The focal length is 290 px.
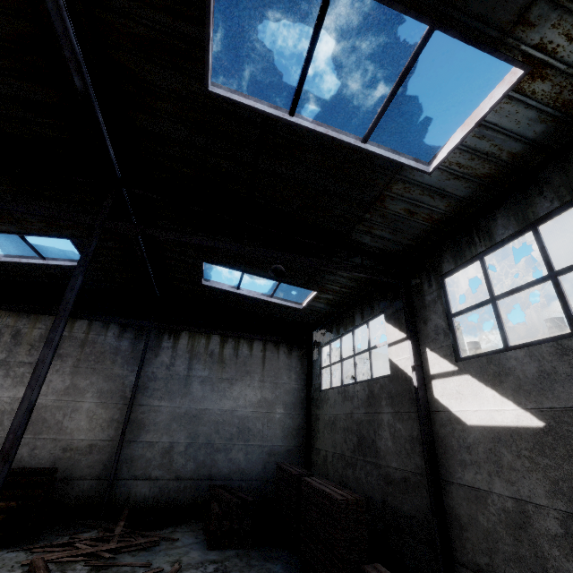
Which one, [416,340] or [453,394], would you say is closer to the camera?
[453,394]

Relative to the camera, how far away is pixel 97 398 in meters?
11.9

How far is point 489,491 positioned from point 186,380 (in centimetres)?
1139

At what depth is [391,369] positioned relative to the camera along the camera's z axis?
8344 millimetres

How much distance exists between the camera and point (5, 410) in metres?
10.9

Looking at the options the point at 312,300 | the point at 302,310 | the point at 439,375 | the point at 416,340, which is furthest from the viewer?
the point at 302,310

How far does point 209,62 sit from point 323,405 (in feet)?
40.1

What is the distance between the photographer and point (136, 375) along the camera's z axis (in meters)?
12.4

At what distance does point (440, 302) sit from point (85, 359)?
45.1 ft

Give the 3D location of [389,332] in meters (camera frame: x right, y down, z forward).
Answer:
(3.14, 1.40, 8.70)

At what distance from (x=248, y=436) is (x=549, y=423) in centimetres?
1115

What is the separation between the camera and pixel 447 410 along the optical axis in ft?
20.5

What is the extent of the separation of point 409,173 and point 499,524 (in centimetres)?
648

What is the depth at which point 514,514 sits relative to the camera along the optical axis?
4668 mm

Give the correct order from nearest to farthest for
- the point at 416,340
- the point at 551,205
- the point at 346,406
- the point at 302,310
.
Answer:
the point at 551,205, the point at 416,340, the point at 346,406, the point at 302,310

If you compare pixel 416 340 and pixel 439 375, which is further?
pixel 416 340

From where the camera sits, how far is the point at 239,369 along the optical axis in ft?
45.4

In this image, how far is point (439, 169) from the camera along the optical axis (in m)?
5.59

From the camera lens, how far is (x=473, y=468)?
547cm

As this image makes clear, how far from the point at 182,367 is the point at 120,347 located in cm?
284

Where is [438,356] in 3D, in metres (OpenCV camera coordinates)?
(3.57, 1.65, 6.73)

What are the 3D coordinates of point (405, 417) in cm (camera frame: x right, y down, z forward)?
(310, 343, 749)

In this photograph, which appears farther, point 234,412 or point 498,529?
point 234,412
